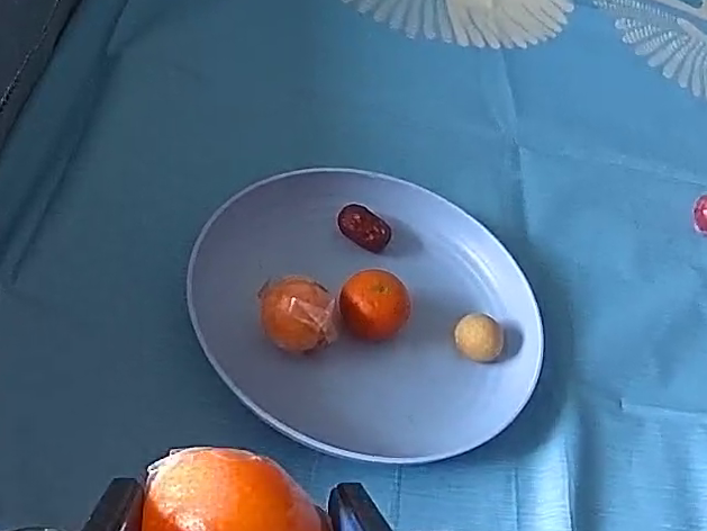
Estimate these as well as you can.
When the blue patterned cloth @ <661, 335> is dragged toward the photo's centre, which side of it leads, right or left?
Left.

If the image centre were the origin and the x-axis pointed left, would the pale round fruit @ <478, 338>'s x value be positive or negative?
Negative.

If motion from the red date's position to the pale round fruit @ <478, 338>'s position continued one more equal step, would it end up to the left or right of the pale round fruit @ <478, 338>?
Right.

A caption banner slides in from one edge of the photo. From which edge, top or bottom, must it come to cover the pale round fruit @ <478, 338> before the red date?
Bottom.

